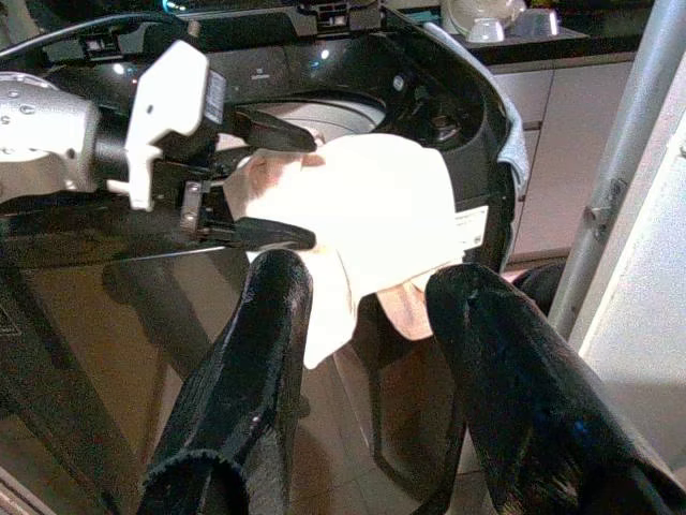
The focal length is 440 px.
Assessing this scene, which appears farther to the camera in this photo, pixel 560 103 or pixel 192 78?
pixel 560 103

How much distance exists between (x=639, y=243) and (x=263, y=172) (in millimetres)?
296

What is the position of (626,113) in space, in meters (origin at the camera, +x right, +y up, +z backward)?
(0.214, 0.103, -0.318)

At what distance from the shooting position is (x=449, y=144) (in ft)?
1.243

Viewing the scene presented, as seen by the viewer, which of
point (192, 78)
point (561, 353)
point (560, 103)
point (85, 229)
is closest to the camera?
point (561, 353)

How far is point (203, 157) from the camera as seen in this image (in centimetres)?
25.2

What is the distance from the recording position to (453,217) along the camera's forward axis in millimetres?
366

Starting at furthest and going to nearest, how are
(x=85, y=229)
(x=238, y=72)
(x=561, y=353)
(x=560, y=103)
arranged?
(x=560, y=103) → (x=238, y=72) → (x=85, y=229) → (x=561, y=353)

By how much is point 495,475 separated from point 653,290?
1.086 ft

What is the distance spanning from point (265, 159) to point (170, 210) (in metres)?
0.084

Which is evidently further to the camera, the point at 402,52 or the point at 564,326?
the point at 402,52

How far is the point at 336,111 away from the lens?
0.706m

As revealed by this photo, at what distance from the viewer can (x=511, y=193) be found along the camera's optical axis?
39.2 centimetres

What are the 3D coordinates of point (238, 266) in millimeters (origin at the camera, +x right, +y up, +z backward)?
(-86, -12, -373)

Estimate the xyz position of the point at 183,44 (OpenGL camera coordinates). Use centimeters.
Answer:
(-7.6, 10.2, -21.2)

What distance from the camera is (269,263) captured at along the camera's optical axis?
0.306ft

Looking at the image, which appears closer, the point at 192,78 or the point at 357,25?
the point at 192,78

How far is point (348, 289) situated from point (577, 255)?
210 millimetres

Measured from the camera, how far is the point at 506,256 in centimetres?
44.2

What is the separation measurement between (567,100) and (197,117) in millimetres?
966

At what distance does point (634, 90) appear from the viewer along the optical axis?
0.308 metres

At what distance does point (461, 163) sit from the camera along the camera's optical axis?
1.217 feet

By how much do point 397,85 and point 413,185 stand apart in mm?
243
